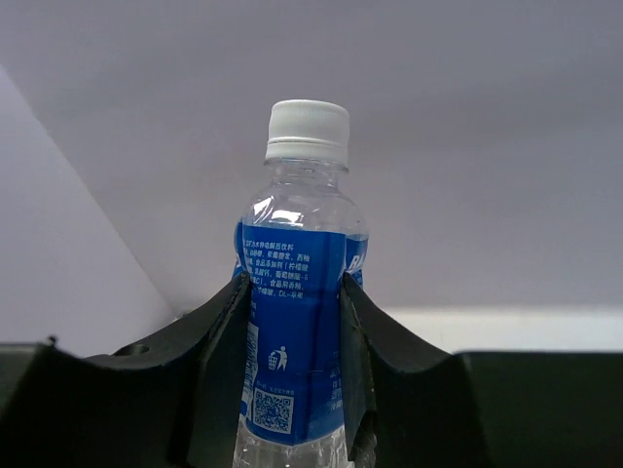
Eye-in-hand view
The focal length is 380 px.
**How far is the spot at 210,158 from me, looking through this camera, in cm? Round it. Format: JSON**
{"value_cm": 68}

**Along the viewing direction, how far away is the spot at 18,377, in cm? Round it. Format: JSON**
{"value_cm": 3}

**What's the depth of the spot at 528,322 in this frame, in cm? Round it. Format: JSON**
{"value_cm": 59}

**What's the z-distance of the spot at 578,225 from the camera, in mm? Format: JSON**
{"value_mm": 530}

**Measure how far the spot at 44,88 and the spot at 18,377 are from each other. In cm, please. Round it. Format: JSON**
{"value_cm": 89}

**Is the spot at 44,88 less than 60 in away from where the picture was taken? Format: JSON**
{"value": true}

